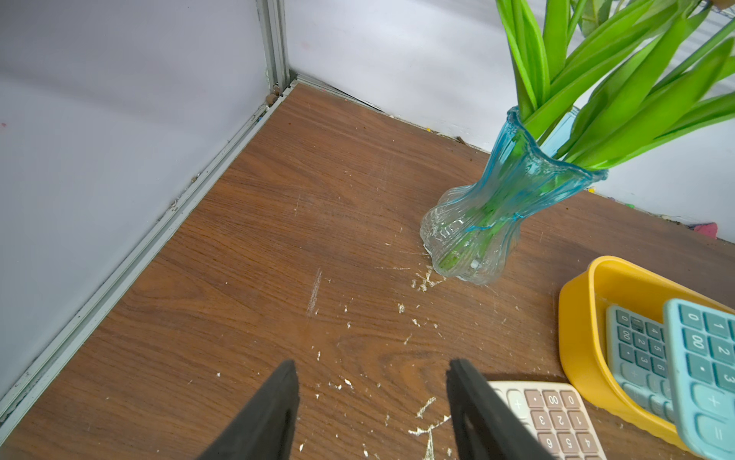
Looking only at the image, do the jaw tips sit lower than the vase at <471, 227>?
Yes.

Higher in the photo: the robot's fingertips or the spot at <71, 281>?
The spot at <71, 281> is higher in the photo.

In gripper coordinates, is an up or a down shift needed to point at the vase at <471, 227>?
For pointing at the vase at <471, 227>, the required vertical shift in the gripper's frame is down.

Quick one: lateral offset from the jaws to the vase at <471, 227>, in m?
From here, 0.109 m right.

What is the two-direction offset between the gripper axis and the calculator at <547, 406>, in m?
The gripper should go 0.184 m right and 0.186 m down.

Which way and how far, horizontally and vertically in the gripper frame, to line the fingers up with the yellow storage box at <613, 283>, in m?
You'd move 0.323 m right and 0.127 m down.

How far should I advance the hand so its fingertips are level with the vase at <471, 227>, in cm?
It's 18.4 cm.

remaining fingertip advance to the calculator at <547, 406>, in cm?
Around 9.6 cm to go.

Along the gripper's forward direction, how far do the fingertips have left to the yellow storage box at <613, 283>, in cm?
The yellow storage box at <613, 283>: 20.9 cm.

